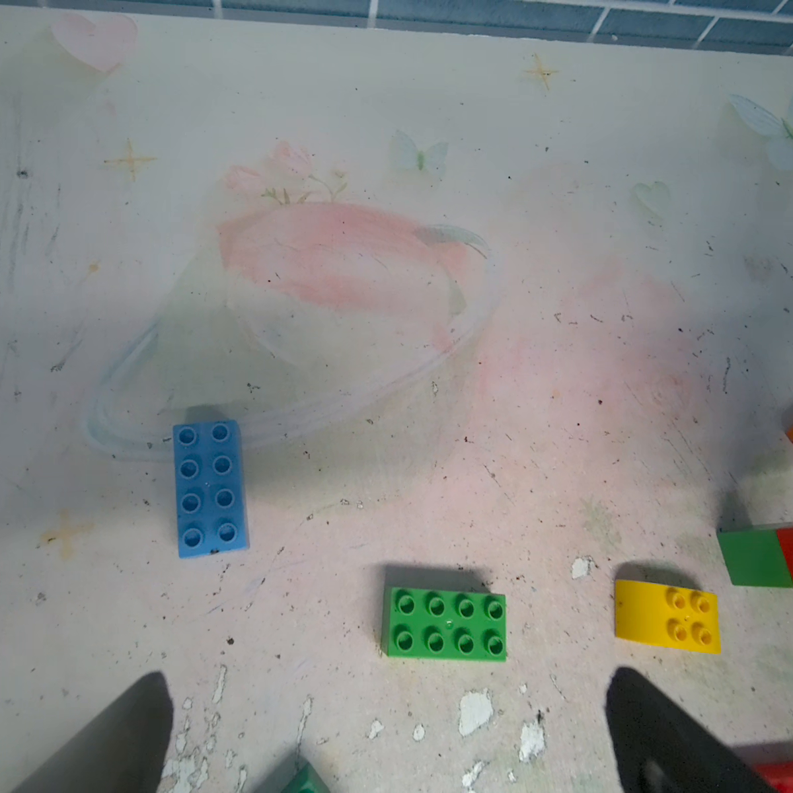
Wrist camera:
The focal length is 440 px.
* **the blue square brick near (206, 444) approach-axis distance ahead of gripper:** 138 mm
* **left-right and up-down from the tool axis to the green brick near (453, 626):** 33 mm right, then 103 mm down
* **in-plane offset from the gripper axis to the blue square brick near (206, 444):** 94 mm left, then 24 mm down
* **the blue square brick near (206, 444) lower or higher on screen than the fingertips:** higher
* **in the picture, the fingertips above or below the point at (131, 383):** below
